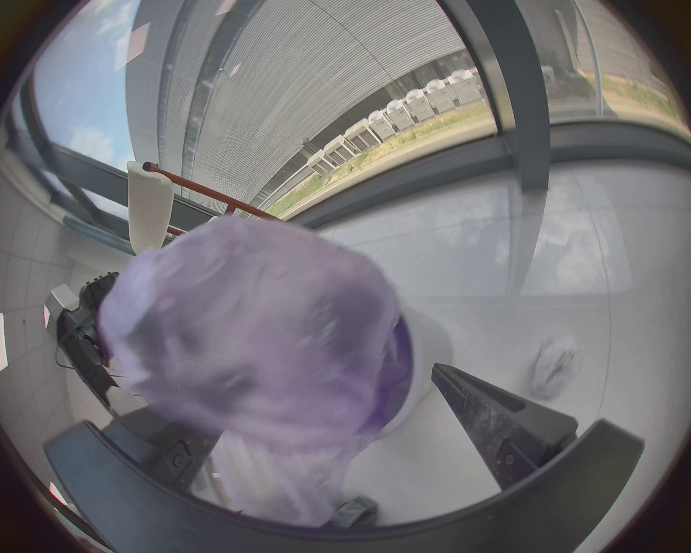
distance the surface at x=397, y=432 and the surface at x=428, y=248
A. 68.8 centimetres B. 44.9 centimetres C. 105.6 centimetres
B. 44.9 centimetres
depth of the surface at x=397, y=432
A. 23.1 centimetres B. 15.3 centimetres C. 52.4 centimetres D. 34.8 centimetres
D. 34.8 centimetres
Let me check the distance from the surface at x=484, y=337 to the surface at x=429, y=348.
A. 6.8 centimetres B. 11.8 centimetres
B. 11.8 centimetres
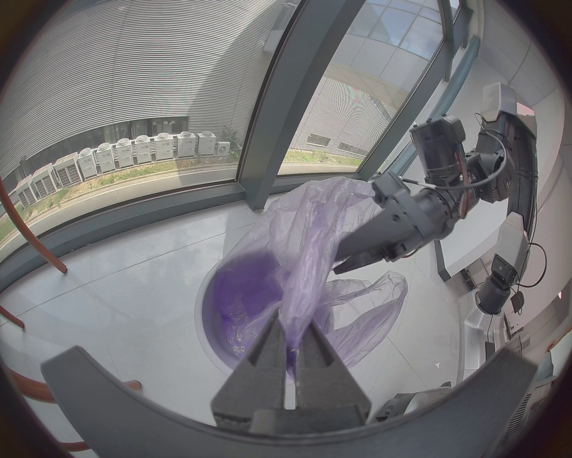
distance the surface at x=208, y=222 and the surface at x=174, y=174
A. 15.3 centimetres B. 10.6 centimetres C. 22.0 centimetres
C. 22.0 centimetres
depth of the surface at x=300, y=157
A. 87.4 centimetres B. 33.3 centimetres C. 141.6 centimetres D. 54.0 centimetres
A. 87.4 centimetres
Let me check the distance from the surface at x=403, y=172 to the surface at x=238, y=129.
A. 231.2 centimetres B. 120.4 centimetres C. 62.7 centimetres D. 32.6 centimetres
A. 231.2 centimetres
